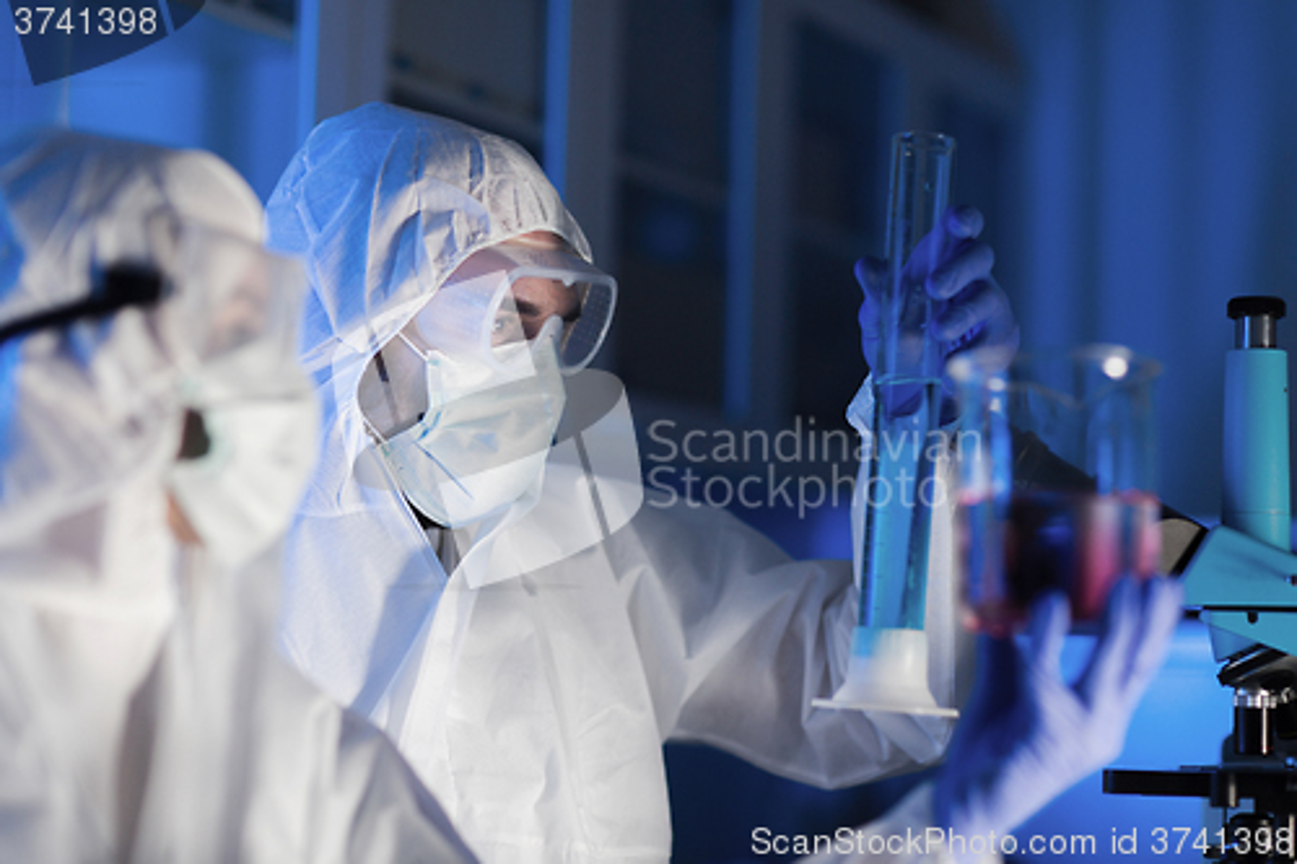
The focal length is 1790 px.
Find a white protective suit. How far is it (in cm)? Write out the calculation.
Position in the image: (574, 624)
Opposite edges: (278, 188), (667, 857)
Size in the image = √((667 - 278)² + (857 - 188)²) = 774 px
Physical size ≈ 52.7 cm
Depth = focal length × physical size / size in the image = 1790 × 52.7 / 774 = 121.9 cm
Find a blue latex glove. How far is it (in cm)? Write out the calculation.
Position in the image: (1049, 709)
Opposite edges: (942, 826), (1168, 579)
Size in the image = √((1168 - 942)² + (826 - 579)²) = 335 px
Physical size ≈ 15.7 cm
Depth = focal length × physical size / size in the image = 1790 × 15.7 / 335 = 83.9 cm
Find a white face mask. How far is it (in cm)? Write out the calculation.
Position in the image: (481, 432)
Opposite edges: (418, 509), (559, 323)
Size in the image = √((559 - 418)² + (509 - 323)²) = 233 px
Physical size ≈ 15.8 cm
Depth = focal length × physical size / size in the image = 1790 × 15.8 / 233 = 121.4 cm
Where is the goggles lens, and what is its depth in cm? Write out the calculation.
Position in the image: (520, 304)
Opposite edges: (416, 317), (616, 297)
Size in the image = √((616 - 416)² + (317 - 297)²) = 201 px
Physical size ≈ 13.2 cm
Depth = focal length × physical size / size in the image = 1790 × 13.2 / 201 = 117.6 cm
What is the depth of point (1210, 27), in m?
1.49
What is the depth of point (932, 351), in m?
1.05
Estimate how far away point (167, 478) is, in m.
0.87
